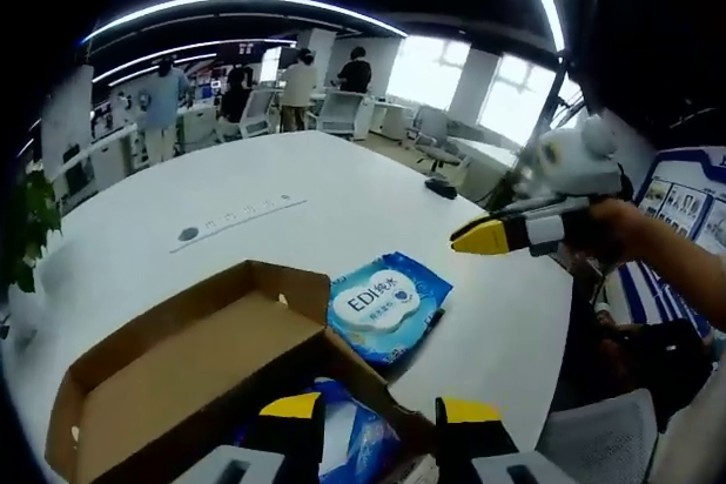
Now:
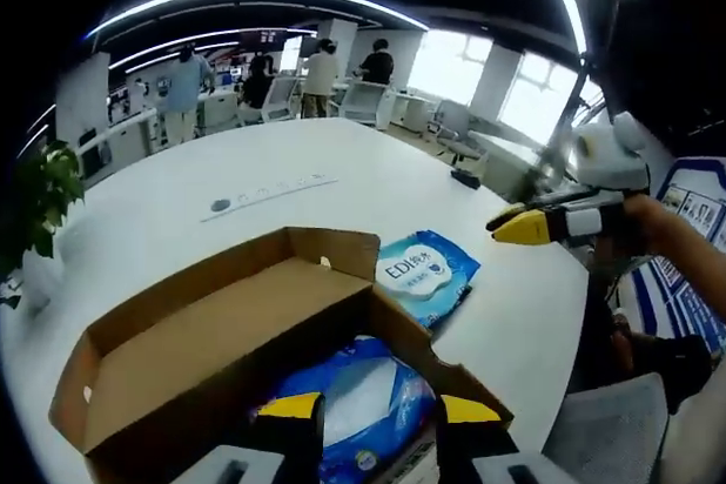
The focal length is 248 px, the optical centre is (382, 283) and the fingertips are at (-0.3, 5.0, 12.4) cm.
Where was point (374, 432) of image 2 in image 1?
[333, 477]
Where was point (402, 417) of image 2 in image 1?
[362, 461]
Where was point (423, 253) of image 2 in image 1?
[389, 279]
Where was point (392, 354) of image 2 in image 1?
[352, 396]
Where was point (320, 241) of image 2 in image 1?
[278, 277]
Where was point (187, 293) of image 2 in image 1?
[158, 331]
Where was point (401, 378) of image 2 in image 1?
[360, 423]
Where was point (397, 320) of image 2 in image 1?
[352, 364]
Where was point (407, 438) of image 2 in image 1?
[368, 481]
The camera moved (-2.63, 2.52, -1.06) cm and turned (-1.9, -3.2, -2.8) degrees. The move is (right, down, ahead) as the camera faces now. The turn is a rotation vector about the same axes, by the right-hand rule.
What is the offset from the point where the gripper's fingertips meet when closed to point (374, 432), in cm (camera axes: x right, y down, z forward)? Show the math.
Match in image 1: (333, 477)
Lens distortion: too large to triangulate
Depth by eye ≈ 14.3 cm
Right of the camera ≈ -0.5 cm
Down from the camera ≈ 9.8 cm
Offset = (right, down, depth) − fingertips = (-0.5, 9.8, 14.3) − (-0.3, 5.0, 12.4) = (-0.2, 4.8, 1.9) cm
Would the fingertips close on that exact spot? no
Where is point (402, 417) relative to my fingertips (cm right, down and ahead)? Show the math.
Match in image 1: (362, 461)
Lens distortion: too large to triangulate
Depth by eye ≈ 15.8 cm
Right of the camera ≈ 1.4 cm
Down from the camera ≈ 9.6 cm
Offset = (right, down, depth) − fingertips = (1.4, 9.6, 15.8) − (-0.3, 5.0, 12.4) = (1.7, 4.6, 3.4) cm
Would the fingertips close on that exact spot? no
